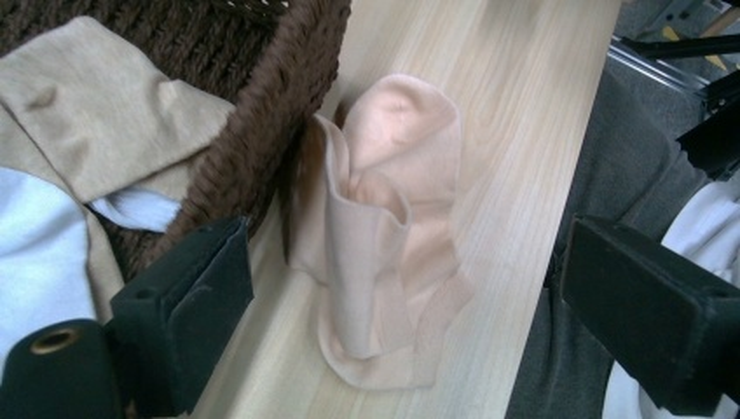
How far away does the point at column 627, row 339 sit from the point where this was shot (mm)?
approximately 74 millimeters
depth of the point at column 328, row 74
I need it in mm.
approximately 200 millimeters
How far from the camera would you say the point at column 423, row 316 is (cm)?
approximately 22.0 centimeters
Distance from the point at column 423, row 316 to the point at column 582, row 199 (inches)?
approximately 8.3 inches
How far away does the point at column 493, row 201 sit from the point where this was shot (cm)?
approximately 24.6 centimeters
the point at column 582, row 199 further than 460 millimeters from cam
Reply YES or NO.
NO
